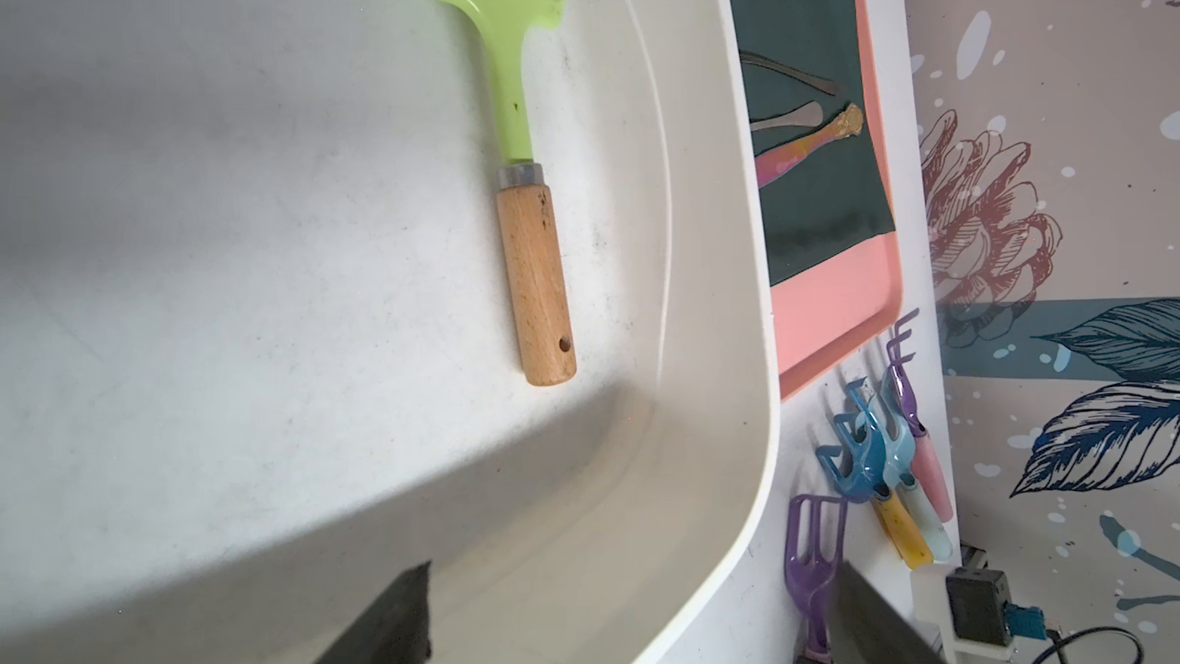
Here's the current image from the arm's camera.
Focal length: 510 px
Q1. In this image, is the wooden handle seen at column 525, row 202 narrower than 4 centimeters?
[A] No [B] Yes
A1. [B] Yes

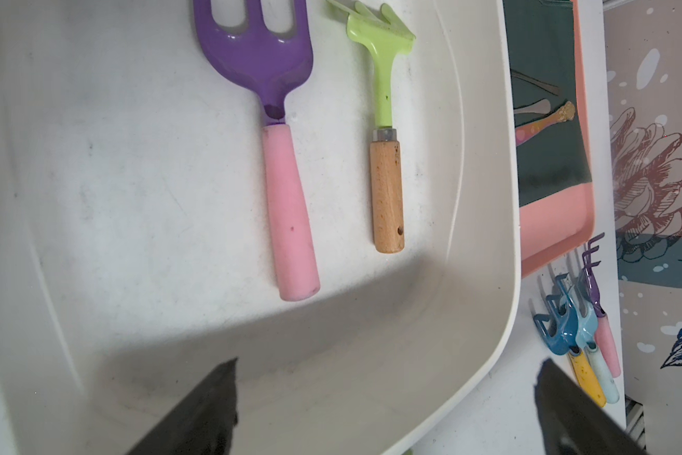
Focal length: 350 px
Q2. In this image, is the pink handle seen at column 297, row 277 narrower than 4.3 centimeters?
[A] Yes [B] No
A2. [A] Yes

